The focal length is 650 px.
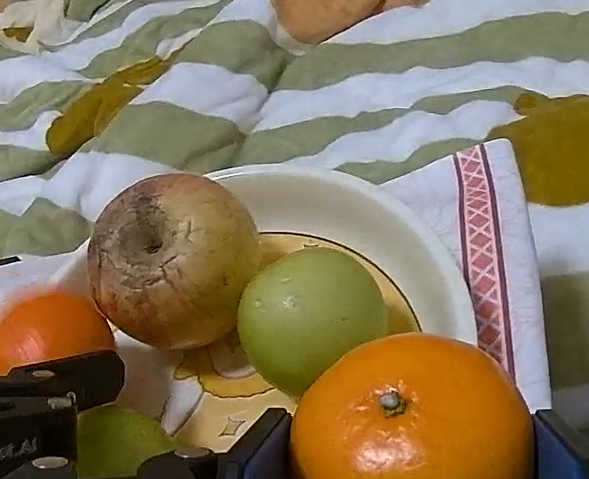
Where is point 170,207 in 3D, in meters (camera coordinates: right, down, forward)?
(-0.049, -0.013, 0.250)

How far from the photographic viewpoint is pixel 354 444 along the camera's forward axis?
4.47 inches

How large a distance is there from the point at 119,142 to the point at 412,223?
46.1 centimetres

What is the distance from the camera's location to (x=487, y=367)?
0.405 ft

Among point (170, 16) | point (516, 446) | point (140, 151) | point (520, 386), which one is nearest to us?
point (516, 446)

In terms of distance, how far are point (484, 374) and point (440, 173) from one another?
0.221 meters

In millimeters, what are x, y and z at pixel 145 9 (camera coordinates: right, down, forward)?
(-233, -344, 921)

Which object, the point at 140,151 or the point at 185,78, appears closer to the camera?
the point at 140,151

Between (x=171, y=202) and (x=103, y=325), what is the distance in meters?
0.054

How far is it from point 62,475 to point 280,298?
0.142 m

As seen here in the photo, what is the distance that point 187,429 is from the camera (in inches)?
10.11

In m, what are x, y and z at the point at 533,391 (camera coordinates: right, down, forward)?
(0.086, 0.055, 0.220)

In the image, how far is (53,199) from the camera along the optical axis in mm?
628

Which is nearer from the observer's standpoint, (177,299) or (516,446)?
(516,446)

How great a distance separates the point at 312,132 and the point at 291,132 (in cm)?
2.6

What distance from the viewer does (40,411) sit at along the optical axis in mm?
158

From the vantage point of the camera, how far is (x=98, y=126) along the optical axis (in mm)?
741

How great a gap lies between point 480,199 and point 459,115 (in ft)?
0.821

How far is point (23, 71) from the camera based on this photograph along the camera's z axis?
88.2 cm

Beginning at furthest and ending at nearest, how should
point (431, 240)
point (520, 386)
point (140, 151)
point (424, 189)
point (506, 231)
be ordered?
point (140, 151) → point (424, 189) → point (506, 231) → point (431, 240) → point (520, 386)

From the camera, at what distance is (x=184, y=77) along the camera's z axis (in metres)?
0.697

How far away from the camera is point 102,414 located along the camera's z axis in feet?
0.708

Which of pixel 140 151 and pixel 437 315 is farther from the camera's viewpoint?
pixel 140 151
